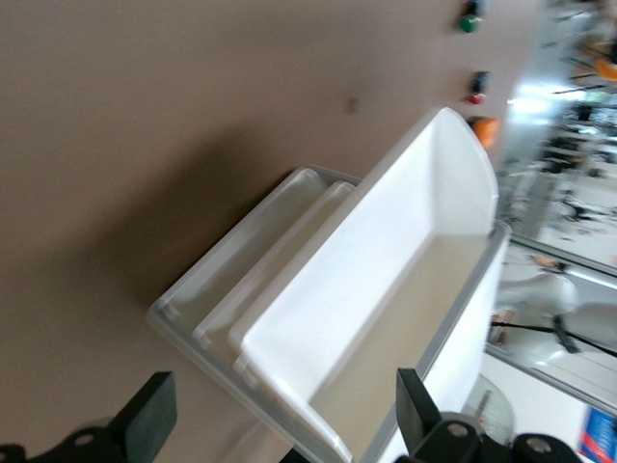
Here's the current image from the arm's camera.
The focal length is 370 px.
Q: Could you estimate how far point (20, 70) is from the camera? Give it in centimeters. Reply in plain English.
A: The range from the camera to point (20, 70) is 26.3 cm.
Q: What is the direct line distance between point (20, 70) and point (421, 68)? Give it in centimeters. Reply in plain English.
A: The actual distance between point (20, 70) and point (421, 68) is close to 65.6 cm.
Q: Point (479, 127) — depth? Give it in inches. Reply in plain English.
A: The depth of point (479, 127) is 39.3 in.
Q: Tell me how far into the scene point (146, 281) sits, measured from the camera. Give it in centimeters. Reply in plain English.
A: The z-distance from the camera to point (146, 281) is 40.1 cm.
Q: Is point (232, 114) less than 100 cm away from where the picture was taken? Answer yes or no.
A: yes
